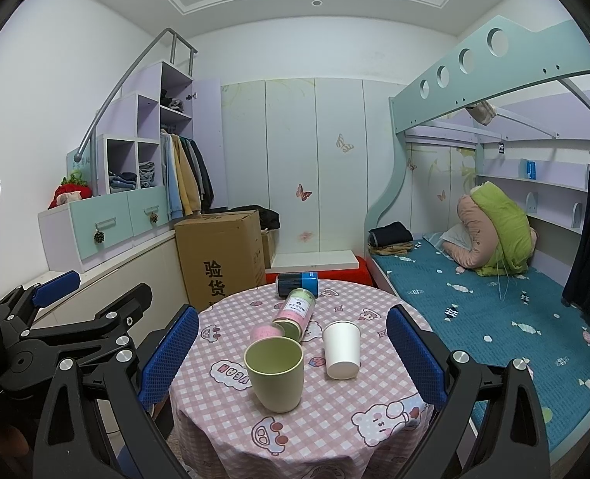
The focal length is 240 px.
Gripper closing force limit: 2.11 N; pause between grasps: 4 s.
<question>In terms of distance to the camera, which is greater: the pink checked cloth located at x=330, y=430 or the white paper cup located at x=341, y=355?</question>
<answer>The white paper cup.</answer>
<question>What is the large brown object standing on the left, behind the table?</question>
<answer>It is a cardboard box with black writing on it.</answer>
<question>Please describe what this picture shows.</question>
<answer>Two gripper arms reach toward a cloth-covered table holding cups and cans, in a bedroom with a bed, shelves and hanging clothes.</answer>
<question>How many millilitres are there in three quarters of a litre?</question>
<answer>750 millilitres</answer>
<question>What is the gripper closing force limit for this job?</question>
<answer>2.11 N</answer>
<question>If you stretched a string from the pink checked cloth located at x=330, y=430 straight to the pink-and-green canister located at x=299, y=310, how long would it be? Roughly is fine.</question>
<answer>25 cm.</answer>
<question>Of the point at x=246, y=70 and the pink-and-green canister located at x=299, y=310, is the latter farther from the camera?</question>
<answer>No.</answer>
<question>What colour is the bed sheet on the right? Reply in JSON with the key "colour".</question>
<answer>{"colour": "teal"}</answer>
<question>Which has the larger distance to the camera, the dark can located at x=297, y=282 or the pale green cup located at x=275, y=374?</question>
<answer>The dark can.</answer>
